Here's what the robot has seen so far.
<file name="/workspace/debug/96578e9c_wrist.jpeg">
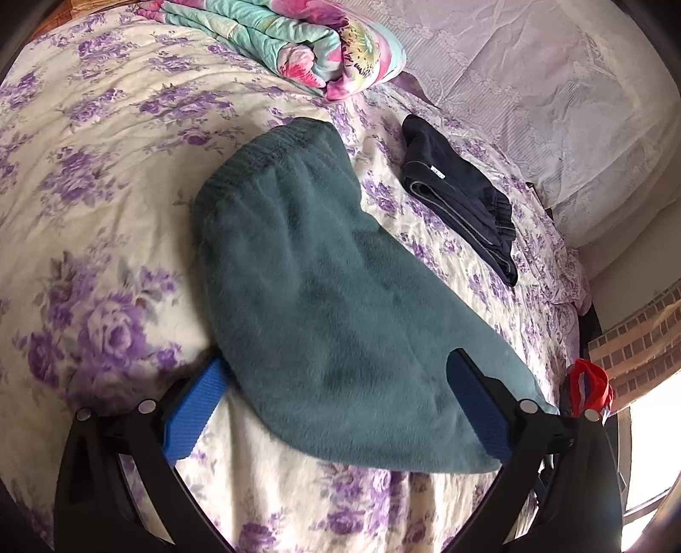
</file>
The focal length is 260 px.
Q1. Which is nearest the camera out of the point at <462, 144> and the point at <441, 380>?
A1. point at <441, 380>

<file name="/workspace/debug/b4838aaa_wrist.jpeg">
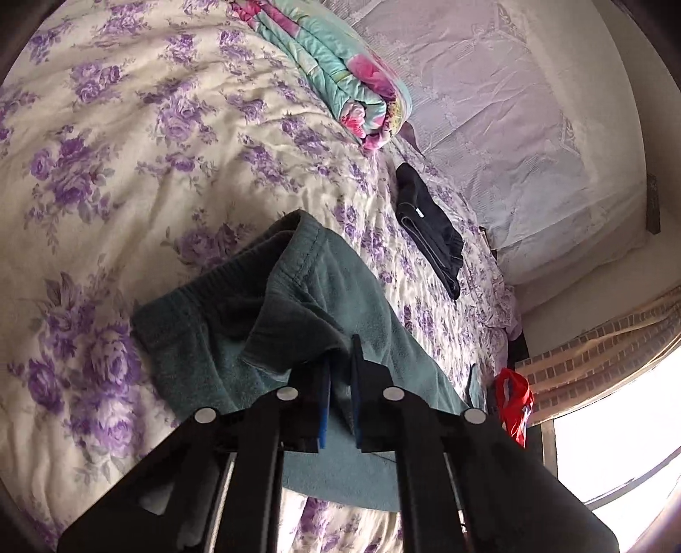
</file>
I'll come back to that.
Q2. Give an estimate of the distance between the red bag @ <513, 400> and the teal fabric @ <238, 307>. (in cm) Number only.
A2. 77.3

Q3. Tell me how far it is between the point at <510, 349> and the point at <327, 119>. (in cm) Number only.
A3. 112.8

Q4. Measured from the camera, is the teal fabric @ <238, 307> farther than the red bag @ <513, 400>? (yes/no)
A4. no

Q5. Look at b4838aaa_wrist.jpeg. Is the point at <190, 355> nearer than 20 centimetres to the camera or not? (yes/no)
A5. yes

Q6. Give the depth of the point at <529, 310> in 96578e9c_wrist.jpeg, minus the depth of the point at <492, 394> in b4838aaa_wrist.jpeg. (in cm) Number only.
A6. -22.0

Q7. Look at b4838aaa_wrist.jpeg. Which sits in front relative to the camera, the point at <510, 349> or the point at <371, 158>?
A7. point at <371, 158>

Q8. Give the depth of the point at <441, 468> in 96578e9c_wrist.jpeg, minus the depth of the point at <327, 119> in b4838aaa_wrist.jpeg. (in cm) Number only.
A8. -20.8

